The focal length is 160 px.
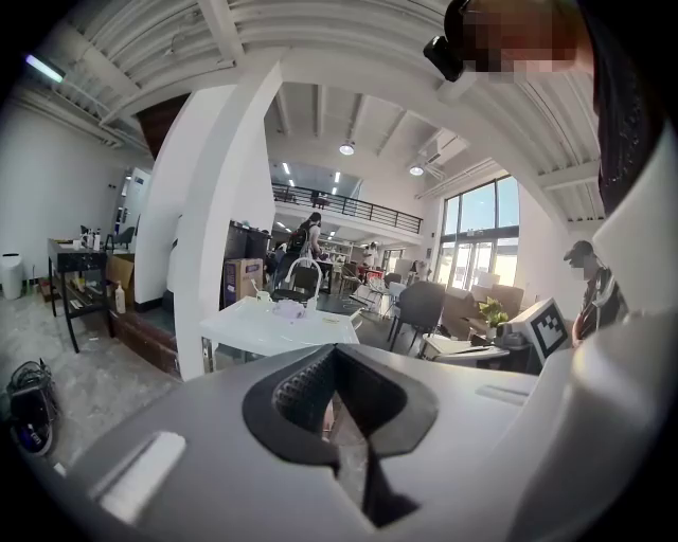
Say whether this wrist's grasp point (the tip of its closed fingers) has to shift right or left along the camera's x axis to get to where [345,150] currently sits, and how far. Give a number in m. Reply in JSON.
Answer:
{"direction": "right", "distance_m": 0.333}

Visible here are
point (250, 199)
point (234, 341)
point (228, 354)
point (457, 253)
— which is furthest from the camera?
point (457, 253)

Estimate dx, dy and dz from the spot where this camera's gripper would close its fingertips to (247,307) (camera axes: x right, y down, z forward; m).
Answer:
(-0.516, 0.170, 0.720)

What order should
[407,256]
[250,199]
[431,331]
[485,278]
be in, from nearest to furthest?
[431,331]
[250,199]
[485,278]
[407,256]

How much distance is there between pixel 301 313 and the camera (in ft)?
2.973

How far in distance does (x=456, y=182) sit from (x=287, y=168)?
6.924 meters

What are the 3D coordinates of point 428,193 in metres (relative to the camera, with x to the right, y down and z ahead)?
(4.068, -3.345, 6.151)

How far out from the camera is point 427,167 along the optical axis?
5.202 metres

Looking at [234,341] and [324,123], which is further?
[324,123]

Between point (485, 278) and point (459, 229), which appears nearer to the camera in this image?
point (485, 278)

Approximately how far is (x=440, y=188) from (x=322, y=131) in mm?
5499

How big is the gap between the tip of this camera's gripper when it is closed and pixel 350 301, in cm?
360.3

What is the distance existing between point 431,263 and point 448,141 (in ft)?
14.815

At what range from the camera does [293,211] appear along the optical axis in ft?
21.213

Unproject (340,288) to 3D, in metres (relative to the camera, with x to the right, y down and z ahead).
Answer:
(0.101, 0.521, 4.118)

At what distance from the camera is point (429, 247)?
20.563 feet

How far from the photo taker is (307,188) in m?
6.490

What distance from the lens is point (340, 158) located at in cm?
595.5

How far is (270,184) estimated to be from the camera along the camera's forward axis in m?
3.799

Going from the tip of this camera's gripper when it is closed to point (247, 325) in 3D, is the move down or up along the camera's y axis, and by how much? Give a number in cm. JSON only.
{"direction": "down", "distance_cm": 20.7}

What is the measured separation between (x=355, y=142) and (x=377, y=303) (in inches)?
260.94

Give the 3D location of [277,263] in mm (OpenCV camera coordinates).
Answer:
(-1442, -131, 3737)

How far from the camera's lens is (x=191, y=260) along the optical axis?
74.0 cm

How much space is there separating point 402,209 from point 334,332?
285.66 inches

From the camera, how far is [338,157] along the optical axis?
5.936 m

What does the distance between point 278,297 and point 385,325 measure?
5.703 ft
